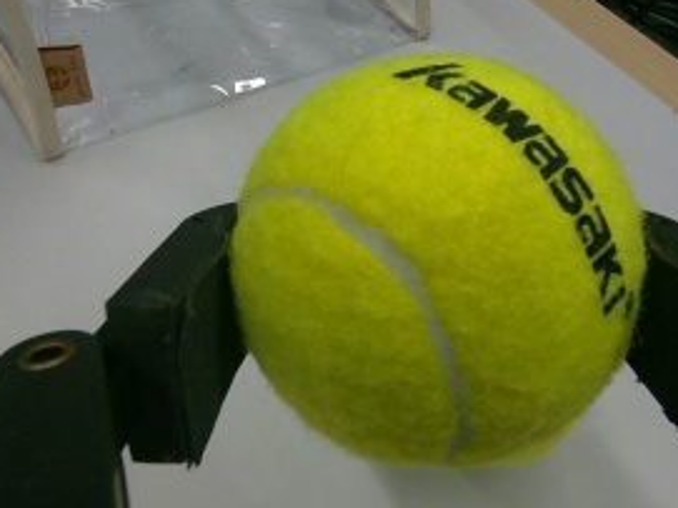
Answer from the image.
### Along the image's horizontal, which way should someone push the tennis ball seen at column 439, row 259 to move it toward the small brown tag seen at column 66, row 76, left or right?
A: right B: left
B

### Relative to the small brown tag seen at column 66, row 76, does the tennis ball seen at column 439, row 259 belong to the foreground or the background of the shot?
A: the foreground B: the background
A

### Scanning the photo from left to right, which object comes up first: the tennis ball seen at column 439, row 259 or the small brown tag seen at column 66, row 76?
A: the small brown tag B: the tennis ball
A

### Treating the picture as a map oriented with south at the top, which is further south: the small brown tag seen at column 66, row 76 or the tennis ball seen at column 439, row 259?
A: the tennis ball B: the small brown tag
B

